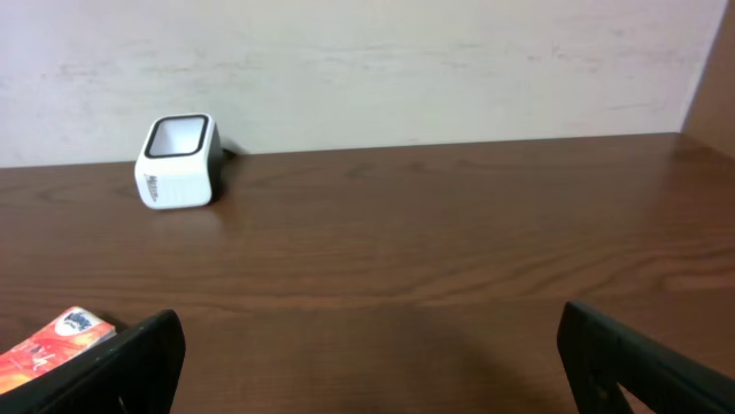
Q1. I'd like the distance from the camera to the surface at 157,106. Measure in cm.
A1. around 56.4 centimetres

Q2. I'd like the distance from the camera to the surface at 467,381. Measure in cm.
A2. around 25.9 centimetres

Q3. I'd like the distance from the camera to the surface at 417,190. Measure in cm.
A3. around 49.0 centimetres

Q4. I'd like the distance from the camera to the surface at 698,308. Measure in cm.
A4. around 30.4 centimetres

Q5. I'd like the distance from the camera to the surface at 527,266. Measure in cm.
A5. around 35.7 centimetres

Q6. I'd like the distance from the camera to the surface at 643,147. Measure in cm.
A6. around 57.9 centimetres

